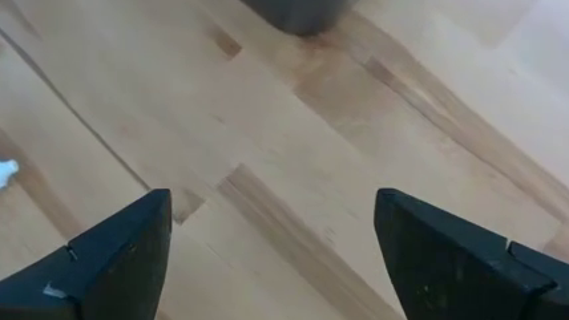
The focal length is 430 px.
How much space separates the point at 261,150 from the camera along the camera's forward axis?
0.217 m

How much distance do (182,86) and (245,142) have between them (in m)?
0.045

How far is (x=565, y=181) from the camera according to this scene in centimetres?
22.2

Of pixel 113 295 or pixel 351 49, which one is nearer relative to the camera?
pixel 113 295

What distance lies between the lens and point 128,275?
0.240ft

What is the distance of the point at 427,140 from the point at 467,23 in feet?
0.230

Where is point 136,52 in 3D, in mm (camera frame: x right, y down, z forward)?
(-80, -58, 223)

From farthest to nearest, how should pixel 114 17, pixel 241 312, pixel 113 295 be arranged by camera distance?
1. pixel 114 17
2. pixel 241 312
3. pixel 113 295

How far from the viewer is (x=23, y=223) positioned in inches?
7.97

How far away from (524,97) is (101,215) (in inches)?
8.67

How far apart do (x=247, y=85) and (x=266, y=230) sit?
7.4 cm

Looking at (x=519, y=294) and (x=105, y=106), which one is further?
(x=105, y=106)

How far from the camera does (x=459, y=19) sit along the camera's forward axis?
9.33 inches

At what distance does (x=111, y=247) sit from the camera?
0.071m

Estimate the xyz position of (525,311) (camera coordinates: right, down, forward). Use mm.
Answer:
(35, 22, 67)

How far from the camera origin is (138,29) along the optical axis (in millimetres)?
226

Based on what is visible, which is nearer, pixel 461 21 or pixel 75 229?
pixel 75 229

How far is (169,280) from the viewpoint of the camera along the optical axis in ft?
0.662

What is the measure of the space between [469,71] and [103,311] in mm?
219

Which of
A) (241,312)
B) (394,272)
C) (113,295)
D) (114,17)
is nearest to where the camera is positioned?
(113,295)

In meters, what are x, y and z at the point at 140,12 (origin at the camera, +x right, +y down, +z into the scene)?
(-0.079, -0.081, 0.228)

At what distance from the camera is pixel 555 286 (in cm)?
6.7

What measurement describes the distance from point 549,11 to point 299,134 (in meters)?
0.151
